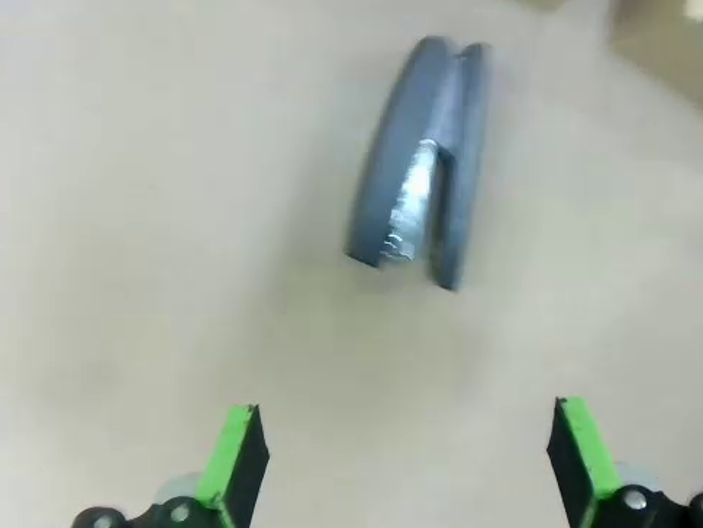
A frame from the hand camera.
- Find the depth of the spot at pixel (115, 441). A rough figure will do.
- 28 centimeters
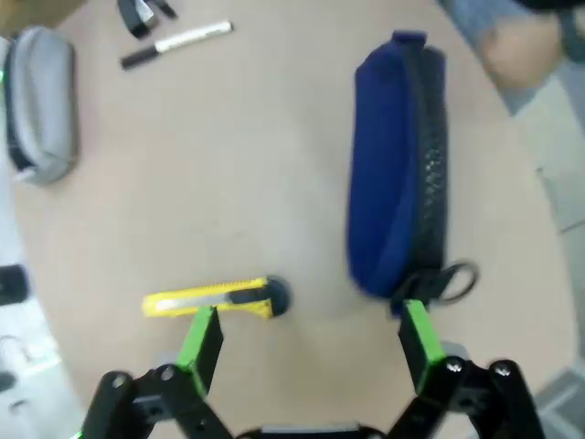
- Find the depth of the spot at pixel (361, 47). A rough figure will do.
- 30 centimeters
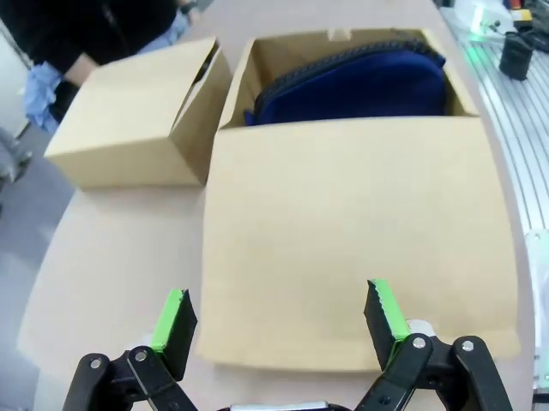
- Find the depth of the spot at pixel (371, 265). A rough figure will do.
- 20 centimeters
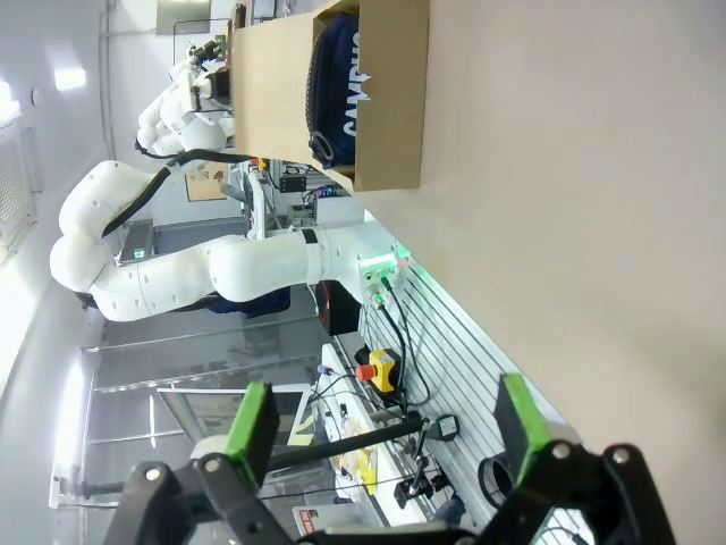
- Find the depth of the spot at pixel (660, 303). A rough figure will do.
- 22 centimeters
